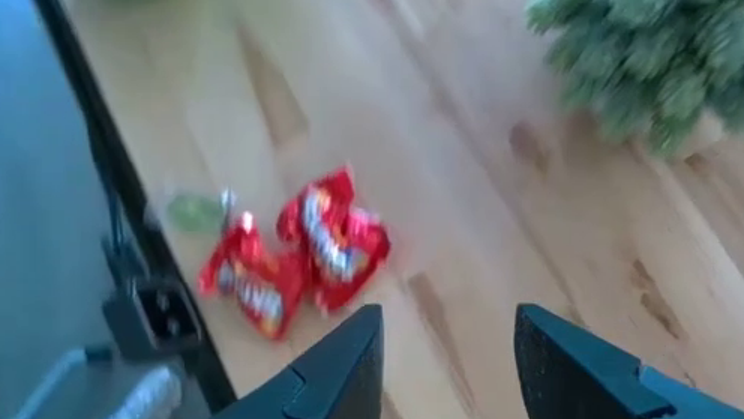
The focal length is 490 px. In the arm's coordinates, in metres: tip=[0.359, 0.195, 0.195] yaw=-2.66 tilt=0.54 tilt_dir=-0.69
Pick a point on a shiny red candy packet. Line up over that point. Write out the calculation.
Shiny red candy packet: at (245, 272)
Where the gripper would land: (501, 312)
Offset right in the image ≈ -0.161 m
Offset up in the image ≈ 0.025 m
Image right, in the arm's axes = (cos(yaw), sin(yaw)) = (cos(-2.66), sin(-2.66)) = (-0.886, -0.463)
Image up, in the arm's axes = (-sin(yaw), cos(yaw)) = (0.463, -0.886)
Move = offset right × image right + offset up × image up = -0.161 × (-0.886, -0.463) + 0.025 × (0.463, -0.886) = (0.154, 0.052) m
Goal = tip + move = (0.359, 0.195) + (0.154, 0.052) = (0.513, 0.247) m
Distance to move = √(0.154² + 0.052²) = 0.163 m
Already lined up (within 0.02 m)? 0.163 ≥ 0.02, so no
